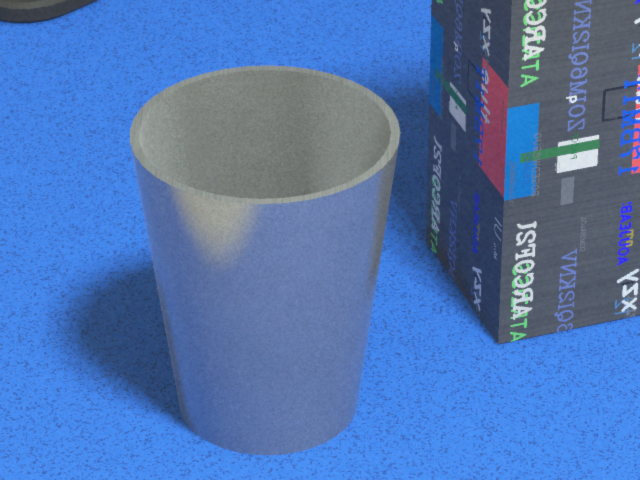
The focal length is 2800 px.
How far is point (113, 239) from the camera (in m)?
1.043
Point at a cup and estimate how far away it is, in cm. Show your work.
Location: (266, 263)
Endpoints: (215, 444), (275, 66)
Apparent size = sqrt((275 - 215)^2 + (444 - 66)^2) = 383 px
Real size ≈ 12.8 cm
Distance = focal length * real size / apparent size = 2800 * 12.8 / 383 = 93.6 cm
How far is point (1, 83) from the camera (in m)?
1.141
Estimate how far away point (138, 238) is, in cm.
104.3
